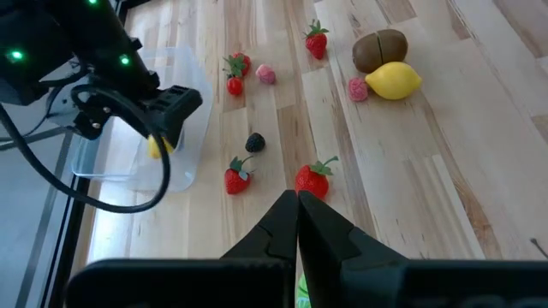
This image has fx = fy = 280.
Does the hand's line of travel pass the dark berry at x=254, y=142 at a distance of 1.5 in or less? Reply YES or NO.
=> NO
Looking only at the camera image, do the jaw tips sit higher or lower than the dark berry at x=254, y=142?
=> lower
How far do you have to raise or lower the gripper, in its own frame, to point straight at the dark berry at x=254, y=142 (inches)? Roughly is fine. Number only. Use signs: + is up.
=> -2
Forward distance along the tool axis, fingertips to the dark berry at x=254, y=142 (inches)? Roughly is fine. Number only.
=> 9
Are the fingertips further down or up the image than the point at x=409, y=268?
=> up
